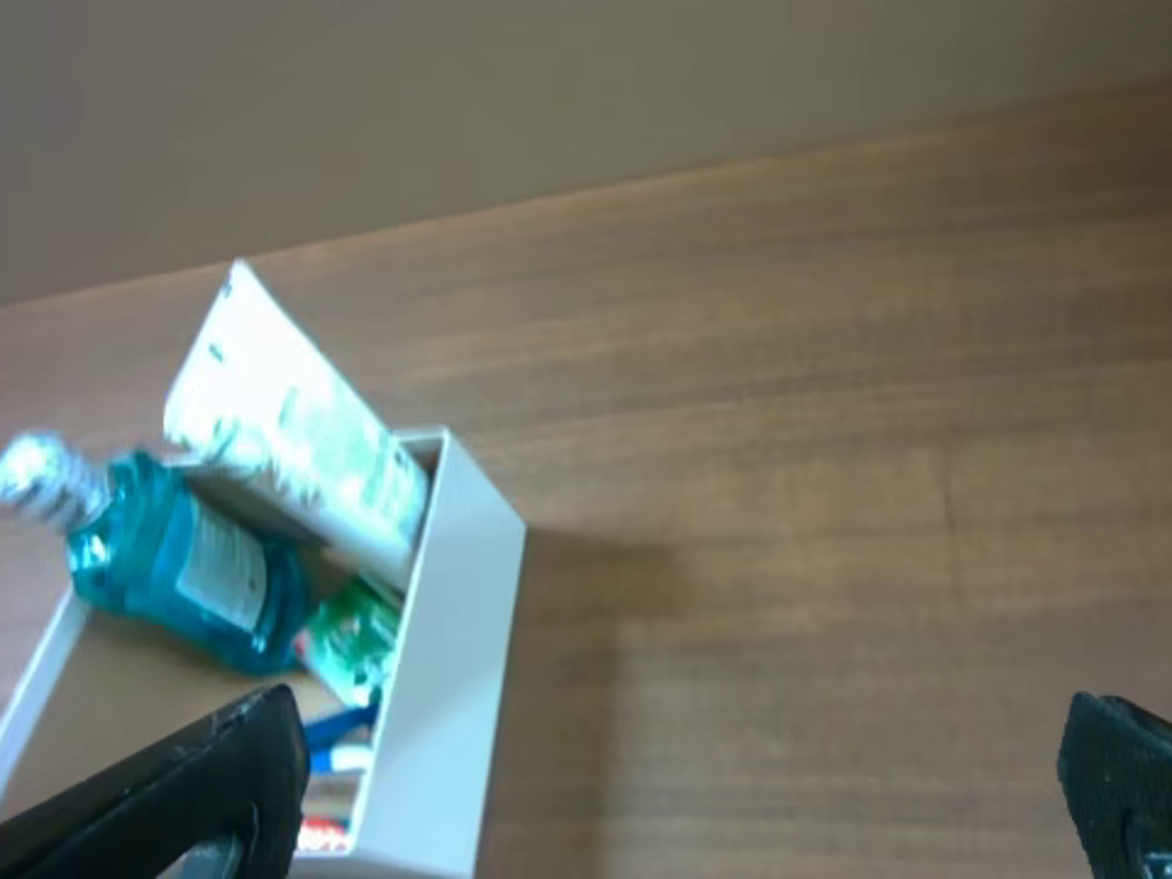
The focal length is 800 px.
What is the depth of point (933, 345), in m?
0.477
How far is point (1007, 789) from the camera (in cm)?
33.7
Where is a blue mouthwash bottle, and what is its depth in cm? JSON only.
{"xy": [169, 565], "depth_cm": 36.4}
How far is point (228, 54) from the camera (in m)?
0.530
